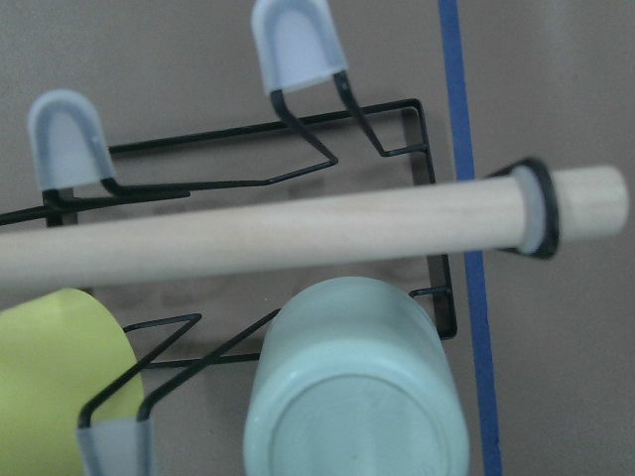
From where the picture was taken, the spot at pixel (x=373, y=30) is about 26.5 centimetres away.
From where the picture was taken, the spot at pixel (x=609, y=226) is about 8.6 centimetres away.
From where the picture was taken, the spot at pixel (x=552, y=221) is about 8.4 centimetres away.
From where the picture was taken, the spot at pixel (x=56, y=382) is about 15.9 centimetres away.
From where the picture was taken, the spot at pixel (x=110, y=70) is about 28.5 centimetres away.
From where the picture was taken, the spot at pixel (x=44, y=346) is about 16.3 centimetres away.
